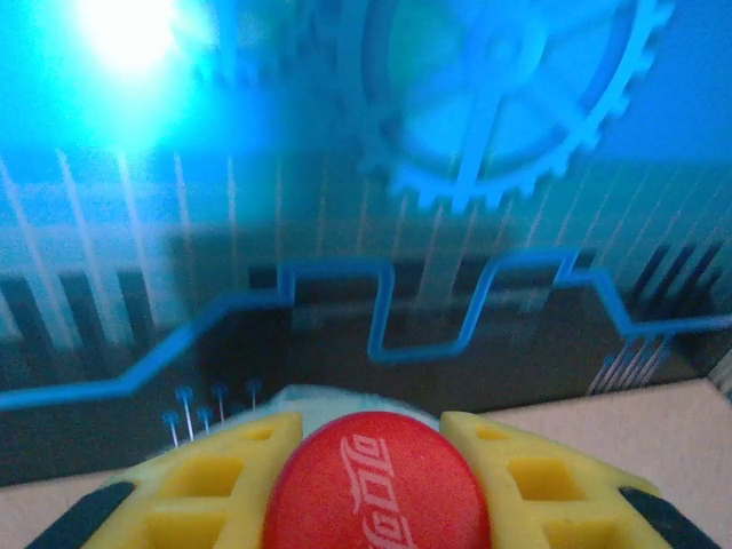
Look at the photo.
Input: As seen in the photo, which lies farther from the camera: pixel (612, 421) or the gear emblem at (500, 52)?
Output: pixel (612, 421)
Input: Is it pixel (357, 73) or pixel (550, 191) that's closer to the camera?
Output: pixel (357, 73)
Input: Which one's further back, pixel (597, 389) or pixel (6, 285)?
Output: pixel (597, 389)
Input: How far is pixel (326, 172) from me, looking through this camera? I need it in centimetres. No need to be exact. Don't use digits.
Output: thirty-seven centimetres
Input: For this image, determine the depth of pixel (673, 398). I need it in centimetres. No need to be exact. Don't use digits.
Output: seventy-four centimetres
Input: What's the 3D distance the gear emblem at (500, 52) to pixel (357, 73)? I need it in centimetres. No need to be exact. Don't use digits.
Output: eleven centimetres
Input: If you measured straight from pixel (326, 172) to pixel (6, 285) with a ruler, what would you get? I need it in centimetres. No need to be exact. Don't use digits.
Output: twenty-seven centimetres
